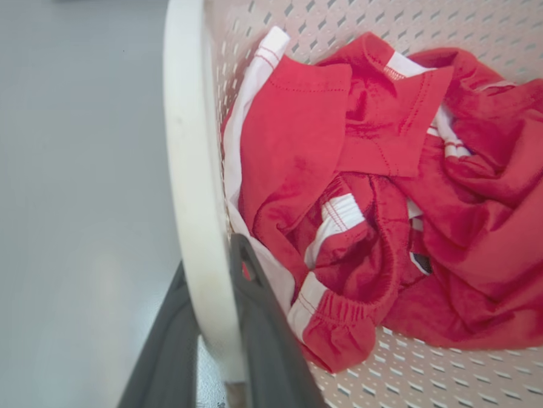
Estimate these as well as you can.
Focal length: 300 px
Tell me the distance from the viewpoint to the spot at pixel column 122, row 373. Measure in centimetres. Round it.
18 centimetres
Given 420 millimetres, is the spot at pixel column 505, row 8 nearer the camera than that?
yes
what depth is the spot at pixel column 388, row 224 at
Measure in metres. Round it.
0.18 metres
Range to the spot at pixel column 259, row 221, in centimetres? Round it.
17 centimetres
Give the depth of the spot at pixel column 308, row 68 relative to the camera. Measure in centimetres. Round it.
17 centimetres
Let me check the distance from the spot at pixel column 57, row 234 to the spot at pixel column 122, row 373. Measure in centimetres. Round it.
10 centimetres
